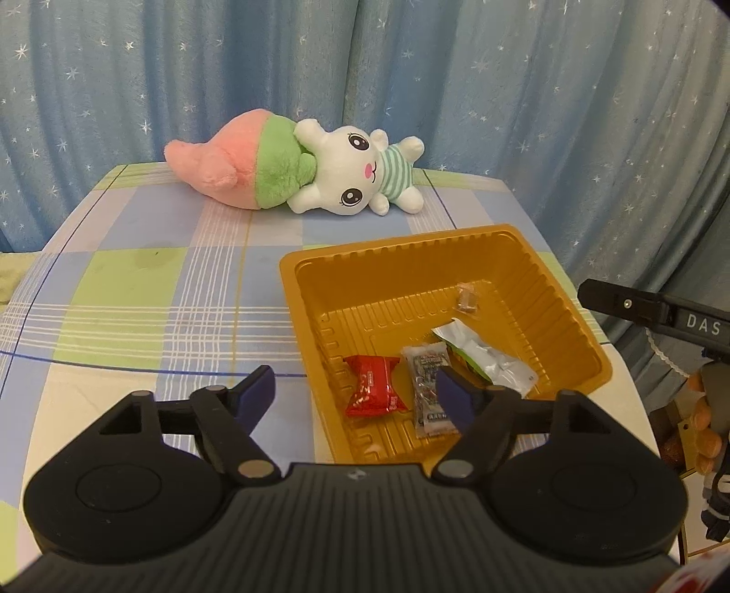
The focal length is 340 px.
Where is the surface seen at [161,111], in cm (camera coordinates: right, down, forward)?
(-38.5, -35.1, 52.6)

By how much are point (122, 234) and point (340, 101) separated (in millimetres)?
424

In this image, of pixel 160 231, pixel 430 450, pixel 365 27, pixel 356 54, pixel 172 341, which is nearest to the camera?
pixel 430 450

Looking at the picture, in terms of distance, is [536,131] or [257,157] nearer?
[257,157]

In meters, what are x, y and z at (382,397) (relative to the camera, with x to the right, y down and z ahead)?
(0.020, 0.085, 0.261)

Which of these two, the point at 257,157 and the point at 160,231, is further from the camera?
the point at 160,231

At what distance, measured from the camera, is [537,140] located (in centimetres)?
67.6

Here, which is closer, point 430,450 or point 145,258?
point 430,450

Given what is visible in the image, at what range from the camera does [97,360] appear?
0.27 m

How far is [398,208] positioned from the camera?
19.69 inches

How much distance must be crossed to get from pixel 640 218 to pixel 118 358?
1348 millimetres

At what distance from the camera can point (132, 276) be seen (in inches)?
13.86

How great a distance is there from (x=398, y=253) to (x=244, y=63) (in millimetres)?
519

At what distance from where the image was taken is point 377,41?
0.47m

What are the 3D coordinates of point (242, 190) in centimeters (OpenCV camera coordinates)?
(-14.1, -12.1, 39.2)

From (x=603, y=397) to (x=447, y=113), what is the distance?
1.830 ft

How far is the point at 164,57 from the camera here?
1.476 ft

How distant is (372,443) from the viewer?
0.858ft

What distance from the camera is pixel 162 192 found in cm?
47.5

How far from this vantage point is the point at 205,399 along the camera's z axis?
0.09 metres

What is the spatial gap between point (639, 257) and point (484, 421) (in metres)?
1.27

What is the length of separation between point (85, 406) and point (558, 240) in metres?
1.03

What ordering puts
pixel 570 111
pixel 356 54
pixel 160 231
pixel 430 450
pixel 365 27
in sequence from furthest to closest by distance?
pixel 570 111 → pixel 356 54 → pixel 365 27 → pixel 160 231 → pixel 430 450
